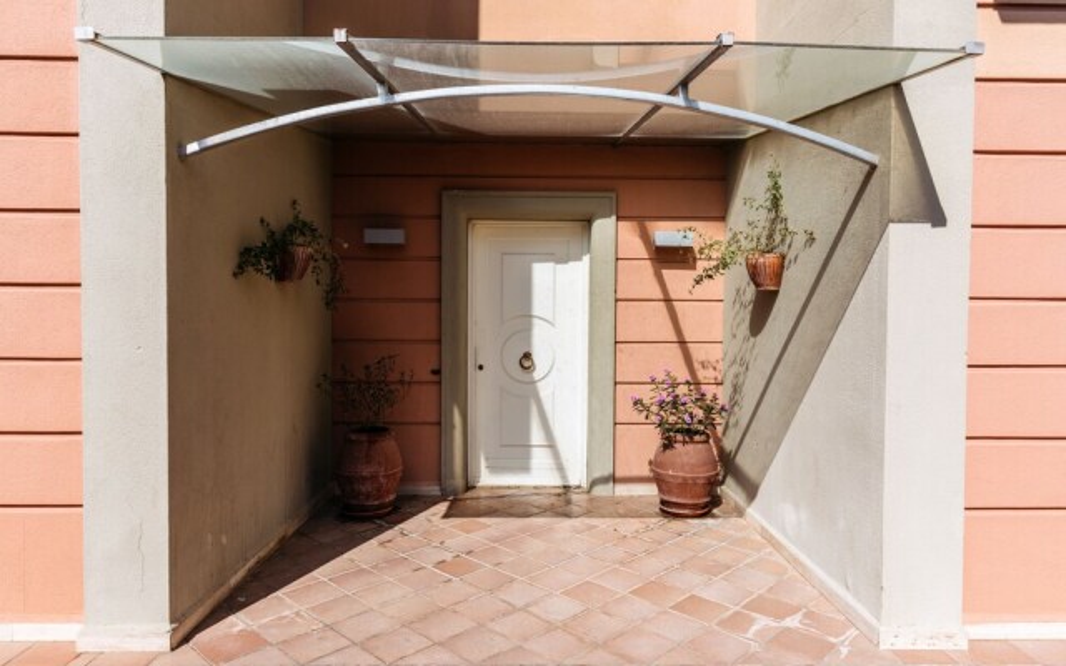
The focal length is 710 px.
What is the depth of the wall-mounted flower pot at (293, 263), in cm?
396.1
